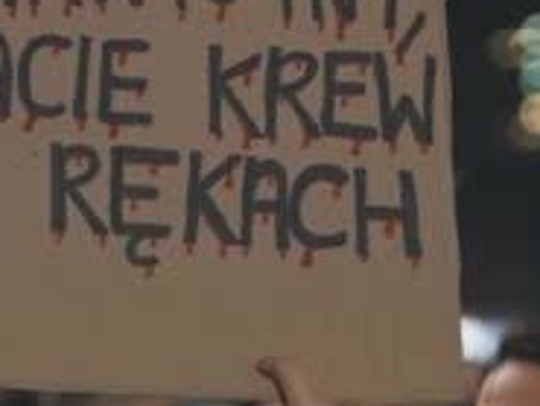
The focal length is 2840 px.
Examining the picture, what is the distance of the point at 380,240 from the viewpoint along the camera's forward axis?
11.5 feet

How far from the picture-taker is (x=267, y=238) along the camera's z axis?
3519mm

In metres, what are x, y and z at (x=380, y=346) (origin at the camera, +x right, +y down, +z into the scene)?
(0.13, 0.17, 3.39)

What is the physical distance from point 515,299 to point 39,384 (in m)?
34.9

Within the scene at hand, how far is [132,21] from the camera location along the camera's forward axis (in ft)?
11.9

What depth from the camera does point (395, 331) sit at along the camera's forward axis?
3414mm

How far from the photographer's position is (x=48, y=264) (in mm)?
3487

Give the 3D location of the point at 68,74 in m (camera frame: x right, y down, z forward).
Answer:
(-0.25, -0.16, 3.57)

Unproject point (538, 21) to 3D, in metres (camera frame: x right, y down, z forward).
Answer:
(1.56, -1.05, 16.65)

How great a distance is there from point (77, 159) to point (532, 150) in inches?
954

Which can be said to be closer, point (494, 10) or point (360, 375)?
point (360, 375)

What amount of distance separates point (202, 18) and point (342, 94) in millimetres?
206

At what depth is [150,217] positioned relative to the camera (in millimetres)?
3523

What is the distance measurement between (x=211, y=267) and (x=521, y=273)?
106 feet

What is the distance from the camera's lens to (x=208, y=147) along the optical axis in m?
3.59

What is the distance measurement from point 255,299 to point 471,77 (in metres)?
14.7

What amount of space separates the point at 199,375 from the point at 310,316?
0.51 feet

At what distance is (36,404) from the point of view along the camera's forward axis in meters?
10.7

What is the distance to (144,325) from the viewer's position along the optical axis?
11.4 feet

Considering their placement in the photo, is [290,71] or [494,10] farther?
[494,10]
